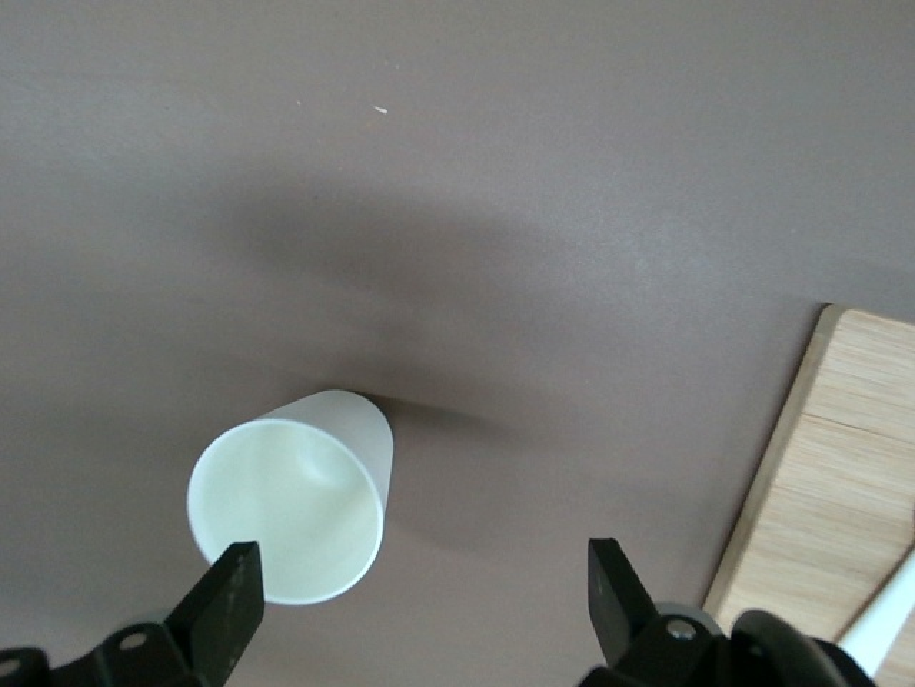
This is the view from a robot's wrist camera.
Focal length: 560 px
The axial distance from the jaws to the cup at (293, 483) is 11.2 cm.
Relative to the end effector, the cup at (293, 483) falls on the left.
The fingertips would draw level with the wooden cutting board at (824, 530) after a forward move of 9.4 cm.
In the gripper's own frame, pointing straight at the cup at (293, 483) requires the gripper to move down.
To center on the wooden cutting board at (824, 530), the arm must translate right.
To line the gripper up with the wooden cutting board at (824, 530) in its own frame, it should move 18.7 cm to the right and 4.0 cm down.
